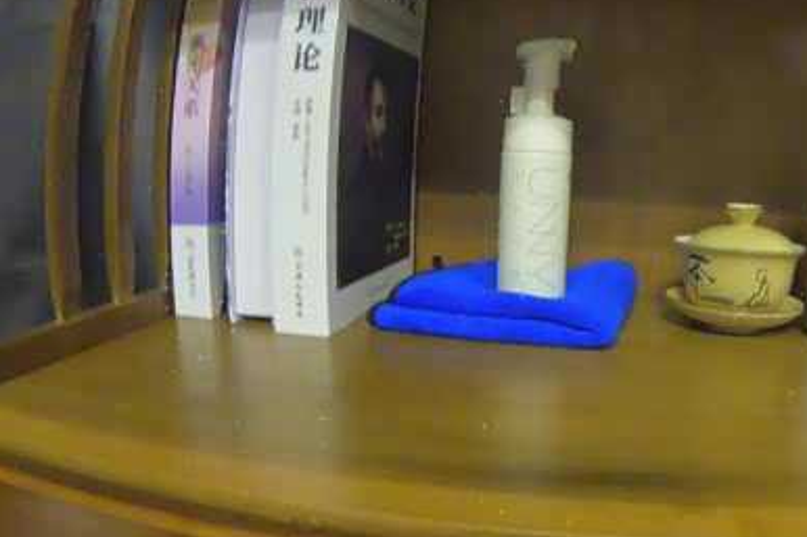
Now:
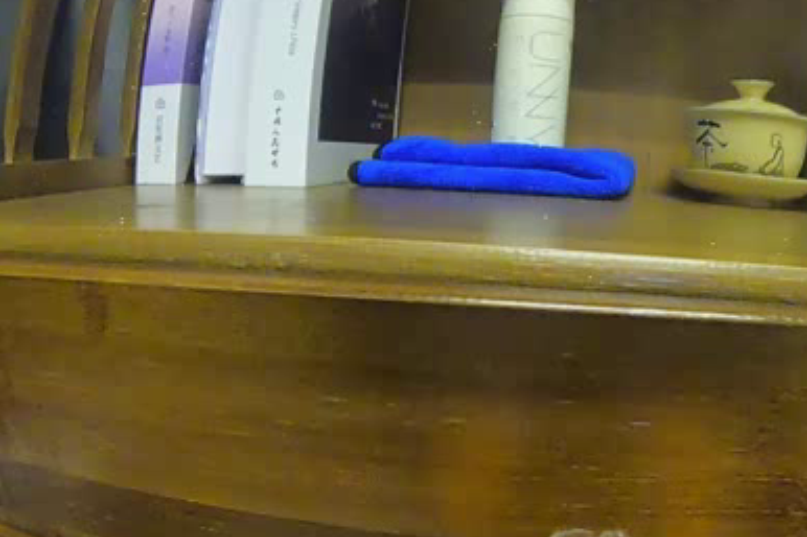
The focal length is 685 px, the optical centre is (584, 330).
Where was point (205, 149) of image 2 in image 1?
[236, 292]
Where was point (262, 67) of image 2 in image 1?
[279, 222]
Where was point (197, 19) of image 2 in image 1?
[213, 160]
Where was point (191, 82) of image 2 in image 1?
[215, 225]
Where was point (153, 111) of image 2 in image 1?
[184, 250]
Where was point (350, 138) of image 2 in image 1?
[367, 273]
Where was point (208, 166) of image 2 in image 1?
[240, 307]
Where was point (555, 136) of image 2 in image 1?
[556, 270]
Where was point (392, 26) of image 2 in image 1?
[401, 146]
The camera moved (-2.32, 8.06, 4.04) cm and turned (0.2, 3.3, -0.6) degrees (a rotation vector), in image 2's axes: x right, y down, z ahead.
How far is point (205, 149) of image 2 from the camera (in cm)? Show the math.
In image 1: (236, 292)
Lens distortion: too large to triangulate
Estimated depth ~ 31.2 cm
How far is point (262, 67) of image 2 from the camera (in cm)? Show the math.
In image 1: (279, 222)
Lens distortion: too large to triangulate
Estimated depth ~ 28.9 cm
